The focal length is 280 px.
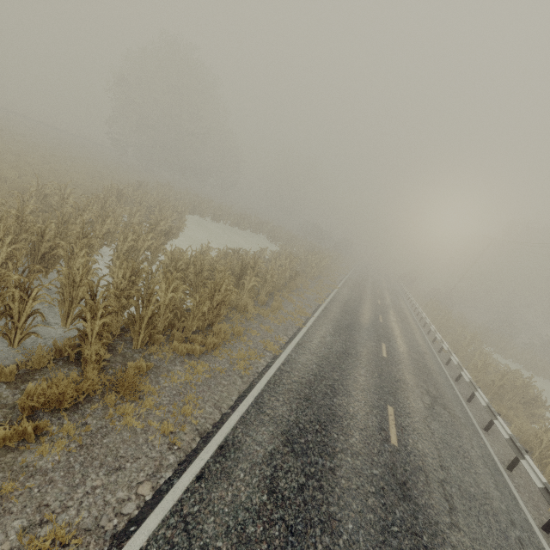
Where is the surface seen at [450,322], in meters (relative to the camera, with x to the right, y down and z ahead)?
(15.44, 4.19, 24.16)

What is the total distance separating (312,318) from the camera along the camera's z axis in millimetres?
13547

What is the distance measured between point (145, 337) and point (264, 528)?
15.2 ft

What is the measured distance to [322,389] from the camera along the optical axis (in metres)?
8.05

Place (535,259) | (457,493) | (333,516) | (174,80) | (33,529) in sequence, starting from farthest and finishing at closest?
(535,259)
(174,80)
(457,493)
(333,516)
(33,529)

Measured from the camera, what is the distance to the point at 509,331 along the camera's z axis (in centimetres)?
3281

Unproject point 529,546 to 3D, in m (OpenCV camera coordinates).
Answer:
(5.52, 5.87, 5.95)

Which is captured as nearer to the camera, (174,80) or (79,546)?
(79,546)

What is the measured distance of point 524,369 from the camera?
26547 millimetres

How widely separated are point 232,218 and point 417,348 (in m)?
22.6

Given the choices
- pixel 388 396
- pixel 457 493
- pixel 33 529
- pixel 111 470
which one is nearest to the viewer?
pixel 33 529

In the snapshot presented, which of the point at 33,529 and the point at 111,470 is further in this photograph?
the point at 111,470

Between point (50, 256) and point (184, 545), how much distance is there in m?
8.07

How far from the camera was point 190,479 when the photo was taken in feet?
14.3

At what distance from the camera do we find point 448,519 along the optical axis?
5.58 m

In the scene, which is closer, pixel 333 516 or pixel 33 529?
pixel 33 529

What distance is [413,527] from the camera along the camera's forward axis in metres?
5.07

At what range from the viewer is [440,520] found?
548cm

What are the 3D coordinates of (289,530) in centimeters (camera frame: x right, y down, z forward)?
(22, 388, 417)
